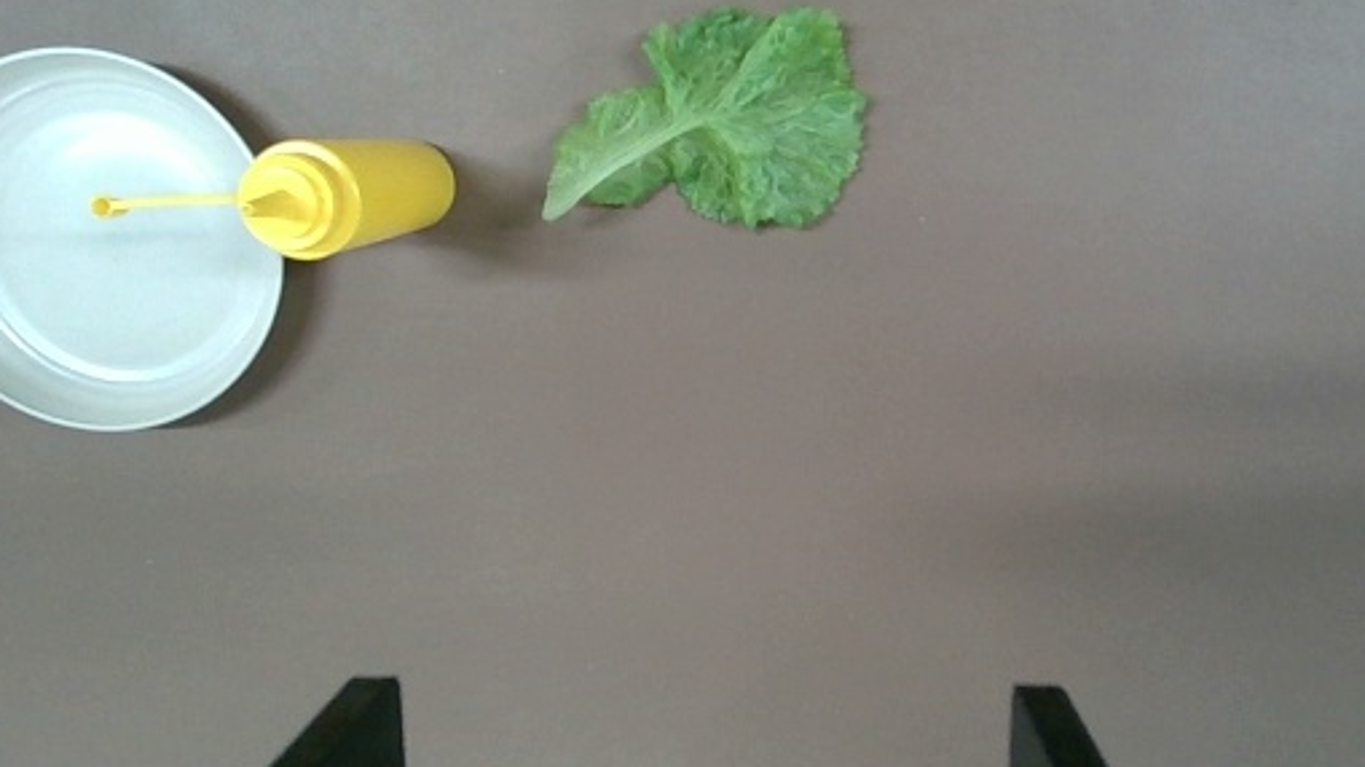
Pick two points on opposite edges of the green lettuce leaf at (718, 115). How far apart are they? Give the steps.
Real size ≈ 14.2 cm
Edge pixels: (587, 110), (863, 121)
Size in the image = sqrt((863 - 587)^2 + (121 - 110)^2) = 276 px
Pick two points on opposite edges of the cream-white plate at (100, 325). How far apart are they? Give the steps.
Real size ≈ 19.6 cm
Edge pixels: (100, 52), (100, 427)
Size in the image = 427 - 52 = 375 px
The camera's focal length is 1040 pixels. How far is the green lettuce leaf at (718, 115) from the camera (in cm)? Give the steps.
Depth = focal length * real size / size in the image = 1040 * 14.2 / 276 = 53.5 cm
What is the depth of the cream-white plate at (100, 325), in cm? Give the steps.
Depth = focal length * real size / size in the image = 1040 * 19.6 / 375 = 54.4 cm
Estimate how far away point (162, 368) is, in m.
0.557
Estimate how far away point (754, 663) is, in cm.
59.5
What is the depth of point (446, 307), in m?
0.561
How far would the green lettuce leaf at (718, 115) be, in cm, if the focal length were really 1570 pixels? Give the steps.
Depth = focal length * real size / size in the image = 1570 * 14.2 / 276 = 80.8 cm
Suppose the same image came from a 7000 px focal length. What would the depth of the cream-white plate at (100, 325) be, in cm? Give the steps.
Depth = focal length * real size / size in the image = 7000 * 19.6 / 375 = 365.9 cm
